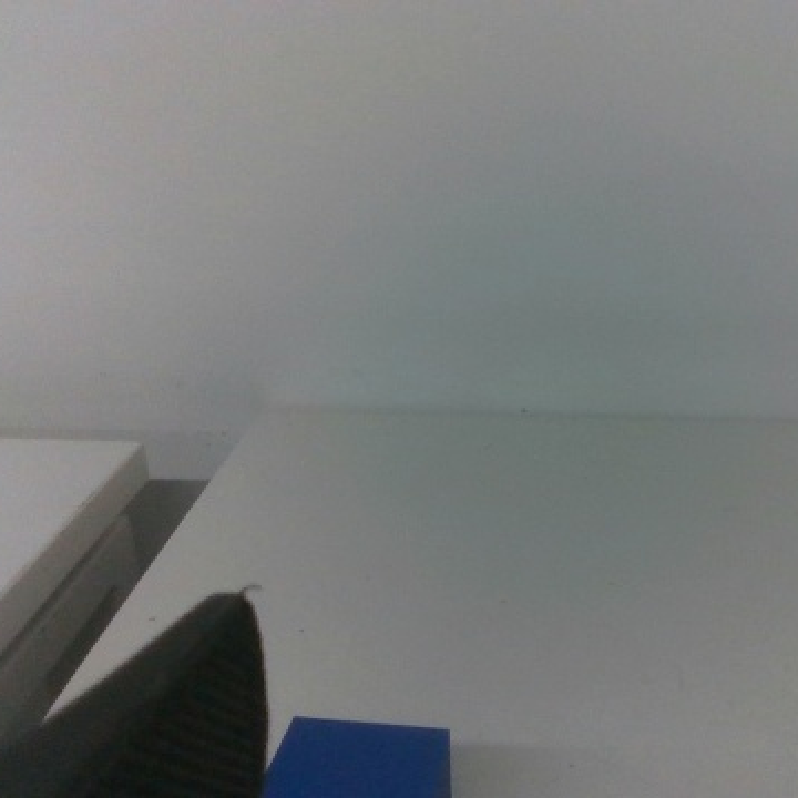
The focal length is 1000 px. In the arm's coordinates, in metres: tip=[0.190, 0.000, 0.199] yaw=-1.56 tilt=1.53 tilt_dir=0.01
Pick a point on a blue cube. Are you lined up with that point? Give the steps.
Blue cube: at (357, 752)
Going straight down, the gripper lands: below the picture
Gap right in the picture ≈ -0.055 m
Gap up in the picture ≈ 0.138 m
Picture right, in the arm's axes = (cos(yaw), sin(yaw)) = (cos(-1.56), sin(-1.56)) = (0.011, -1.000)
Picture up, in the arm's axes = (-sin(yaw), cos(yaw)) = (1.000, 0.011)
Move = gap right × picture right + gap up × picture up = -0.055 × (0.011, -1.000) + 0.138 × (1.000, 0.011) = (0.137, 0.057) m
Target = tip + move = (0.190, 0.000) + (0.137, 0.057) = (0.327, 0.057) m
Length of the move = √(0.137² + 0.057²) = 0.148 m
Lined up (within 0.02 m)? 0.148 ≥ 0.02, so no
